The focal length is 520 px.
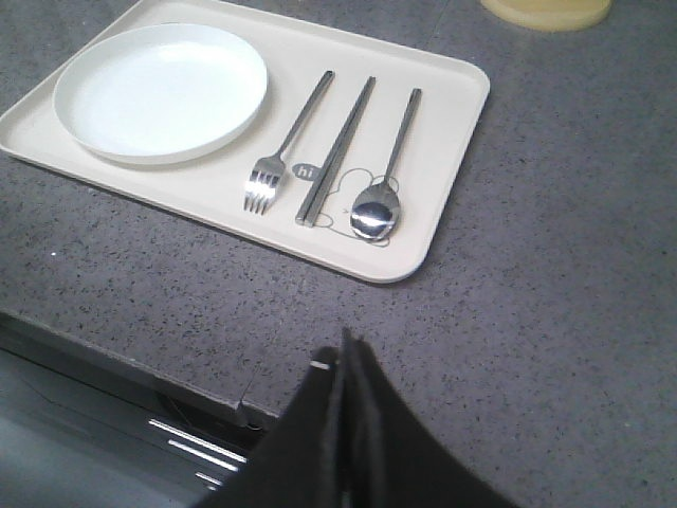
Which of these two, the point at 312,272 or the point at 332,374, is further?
the point at 312,272

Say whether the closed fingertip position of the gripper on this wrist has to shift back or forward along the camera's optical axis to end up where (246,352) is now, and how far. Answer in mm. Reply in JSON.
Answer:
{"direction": "forward", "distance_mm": 221}

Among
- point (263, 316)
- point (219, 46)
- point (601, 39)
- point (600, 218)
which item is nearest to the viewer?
point (263, 316)

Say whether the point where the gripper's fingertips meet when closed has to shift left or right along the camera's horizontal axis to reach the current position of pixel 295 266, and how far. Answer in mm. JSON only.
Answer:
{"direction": "left", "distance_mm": 32}

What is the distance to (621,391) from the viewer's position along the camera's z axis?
1.062ft

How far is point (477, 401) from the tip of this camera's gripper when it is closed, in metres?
0.230

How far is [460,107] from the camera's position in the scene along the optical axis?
478mm

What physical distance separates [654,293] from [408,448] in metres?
0.359

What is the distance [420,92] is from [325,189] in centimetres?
14.9

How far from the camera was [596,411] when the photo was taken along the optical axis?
0.317 m

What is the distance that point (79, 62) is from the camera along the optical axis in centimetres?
48.3

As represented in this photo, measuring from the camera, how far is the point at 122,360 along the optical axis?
1.098 ft

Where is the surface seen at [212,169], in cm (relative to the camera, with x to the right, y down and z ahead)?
(-10.1, -5.9, 42.9)

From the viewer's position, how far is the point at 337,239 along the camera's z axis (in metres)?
0.389

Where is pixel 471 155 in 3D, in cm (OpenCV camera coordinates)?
(11.6, -7.4, 44.5)

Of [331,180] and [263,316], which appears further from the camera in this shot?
[331,180]

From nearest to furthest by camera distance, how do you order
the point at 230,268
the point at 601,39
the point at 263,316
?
the point at 263,316, the point at 230,268, the point at 601,39

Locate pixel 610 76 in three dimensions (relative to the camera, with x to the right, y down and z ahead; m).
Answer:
(0.268, -0.160, 0.510)

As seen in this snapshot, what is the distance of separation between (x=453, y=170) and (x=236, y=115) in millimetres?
194

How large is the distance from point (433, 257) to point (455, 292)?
3.2 centimetres

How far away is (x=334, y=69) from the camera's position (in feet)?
1.671

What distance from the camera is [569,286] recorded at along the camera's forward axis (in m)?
0.368

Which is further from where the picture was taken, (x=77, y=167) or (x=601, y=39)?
(x=601, y=39)

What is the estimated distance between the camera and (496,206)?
1.346ft

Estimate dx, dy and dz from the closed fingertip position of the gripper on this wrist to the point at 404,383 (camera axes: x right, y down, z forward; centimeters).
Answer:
(4.0, 5.7, 20.9)

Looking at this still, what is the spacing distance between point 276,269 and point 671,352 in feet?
0.874

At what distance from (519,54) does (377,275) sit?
1.041ft
